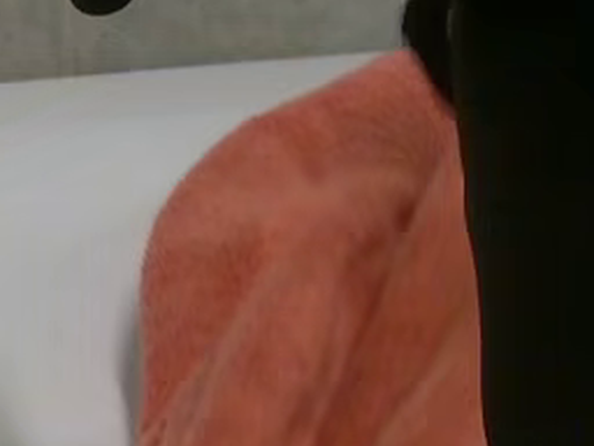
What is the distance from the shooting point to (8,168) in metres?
0.537

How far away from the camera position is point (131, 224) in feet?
1.491

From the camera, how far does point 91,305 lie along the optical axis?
1.206 feet

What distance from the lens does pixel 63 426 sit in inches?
11.21

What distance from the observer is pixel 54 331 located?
0.344 metres

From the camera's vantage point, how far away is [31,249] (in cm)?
41.9

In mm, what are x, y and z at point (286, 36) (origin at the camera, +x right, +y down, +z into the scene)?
(-12, -164, 849)

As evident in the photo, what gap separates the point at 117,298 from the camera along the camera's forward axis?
37.3 centimetres

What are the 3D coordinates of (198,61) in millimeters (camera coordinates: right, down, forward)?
(-88, -140, 819)

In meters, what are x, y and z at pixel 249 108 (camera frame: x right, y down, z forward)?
(-0.036, -0.082, 0.684)

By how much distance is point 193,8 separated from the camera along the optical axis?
0.803 meters

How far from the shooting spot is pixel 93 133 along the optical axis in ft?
2.011
